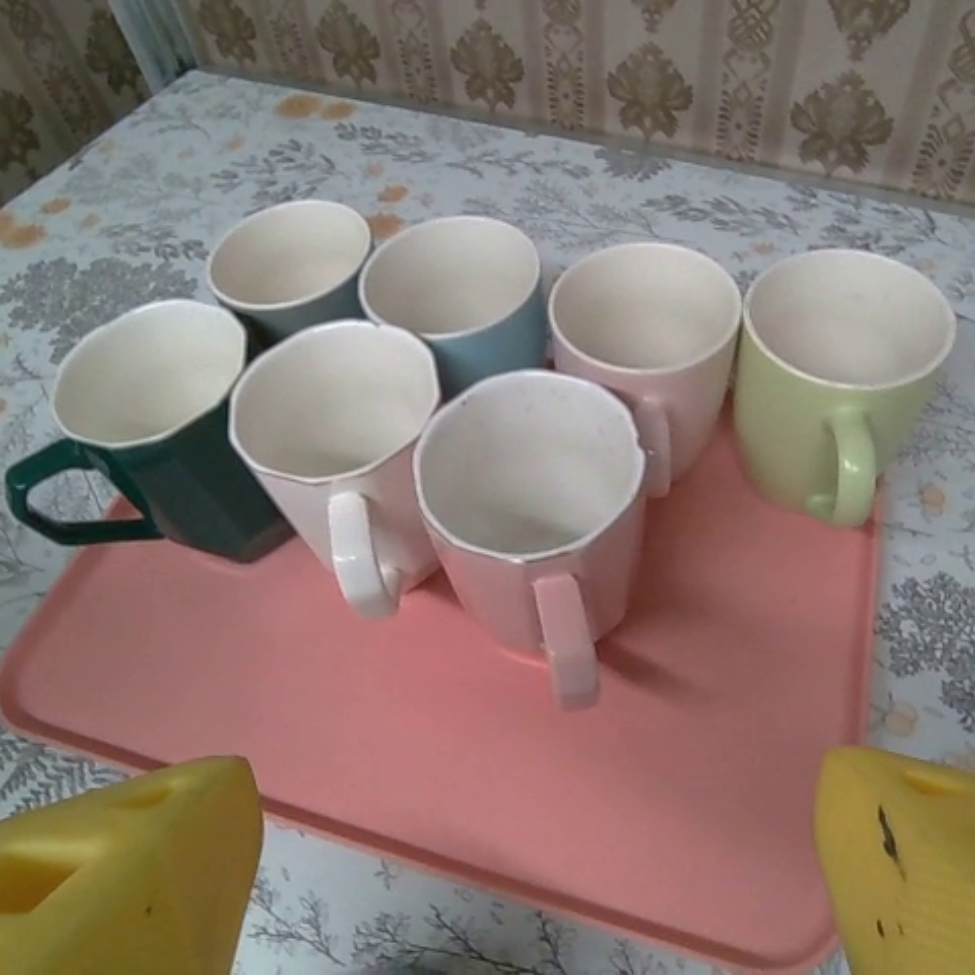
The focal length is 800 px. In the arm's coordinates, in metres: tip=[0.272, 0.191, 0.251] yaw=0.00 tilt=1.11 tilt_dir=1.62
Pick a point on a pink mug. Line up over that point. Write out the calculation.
Pink mug: at (531, 466)
Where the gripper would land: below the image
Error right in the image ≈ -0.014 m
Error up in the image ≈ 0.176 m
Image right, in the arm's axes = (cos(yaw), sin(yaw)) = (cos(0.00), sin(0.00)) = (1.000, 0.000)
Image up, in the arm's axes = (-sin(yaw), cos(yaw)) = (0.000, 1.000)
Move = error right × image right + error up × image up = -0.014 × (1.000, 0.000) + 0.176 × (0.000, 1.000) = (-0.014, 0.176) m
New position = tip + move = (0.272, 0.191) + (-0.014, 0.176) = (0.258, 0.367) m
Distance to move = √((-0.014)² + 0.176²) = 0.177 m
Lined up already (within 0.02 m)? 0.177 ≥ 0.02, so no
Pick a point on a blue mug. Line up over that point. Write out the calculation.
Blue mug: at (453, 279)
Where the gripper would land: below the image
Error right in the image ≈ -0.049 m
Error up in the image ≈ 0.290 m
Image right, in the arm's axes = (cos(yaw), sin(yaw)) = (cos(0.00), sin(0.00)) = (1.000, 0.000)
Image up, in the arm's axes = (-sin(yaw), cos(yaw)) = (0.000, 1.000)
Move = error right × image right + error up × image up = -0.049 × (1.000, 0.000) + 0.290 × (0.000, 1.000) = (-0.049, 0.290) m
New position = tip + move = (0.272, 0.191) + (-0.049, 0.290) = (0.223, 0.481) m
Distance to move = √((-0.049)² + 0.290²) = 0.294 m
Lined up already (within 0.02 m)? 0.294 ≥ 0.02, so no
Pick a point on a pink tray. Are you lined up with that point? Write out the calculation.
Pink tray: at (648, 813)
Where the gripper would land: below the image
Error right in the image ≈ 0.023 m
Error up in the image ≈ 0.061 m
Image right, in the arm's axes = (cos(yaw), sin(yaw)) = (cos(0.00), sin(0.00)) = (1.000, 0.000)
Image up, in the arm's axes = (-sin(yaw), cos(yaw)) = (0.000, 1.000)
Move = error right × image right + error up × image up = 0.023 × (1.000, 0.000) + 0.061 × (0.000, 1.000) = (0.023, 0.061) m
New position = tip + move = (0.272, 0.191) + (0.023, 0.061) = (0.295, 0.252) m
Distance to move = √(0.023² + 0.061²) = 0.065 m
Lined up (within 0.02 m)? 0.065 ≥ 0.02, so no
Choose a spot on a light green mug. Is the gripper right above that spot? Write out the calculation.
Light green mug: at (848, 336)
Where the gripper would land: below the image
Error right in the image ≈ 0.130 m
Error up in the image ≈ 0.241 m
Image right, in the arm's axes = (cos(yaw), sin(yaw)) = (cos(0.00), sin(0.00)) = (1.000, 0.000)
Image up, in the arm's axes = (-sin(yaw), cos(yaw)) = (0.000, 1.000)
Move = error right × image right + error up × image up = 0.130 × (1.000, 0.000) + 0.241 × (0.000, 1.000) = (0.130, 0.241) m
New position = tip + move = (0.272, 0.191) + (0.130, 0.241) = (0.402, 0.432) m
Distance to move = √(0.130² + 0.241²) = 0.274 m
Lined up (within 0.02 m)? 0.274 ≥ 0.02, so no
